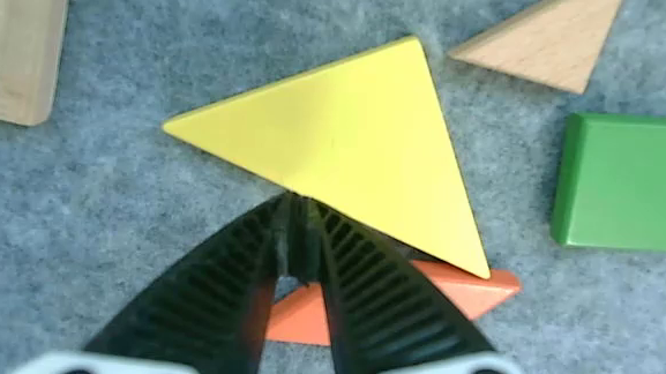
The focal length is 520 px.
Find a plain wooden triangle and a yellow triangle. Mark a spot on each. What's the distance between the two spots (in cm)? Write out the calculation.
Plain wooden triangle: pixel (553, 36), depth ≈ 12.5 cm
Yellow triangle: pixel (351, 141), depth ≈ 13.2 cm
Offset across the image ≈ 5.4 cm
Depth offset = 13.2 − 12.5 = 0.7 cm
Distance = √(offset across the image² + depth offset²) = √(5.4² + 0.7²) = 5.4 cm
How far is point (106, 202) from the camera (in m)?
0.145
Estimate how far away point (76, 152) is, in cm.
14.2
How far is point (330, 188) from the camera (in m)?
0.135
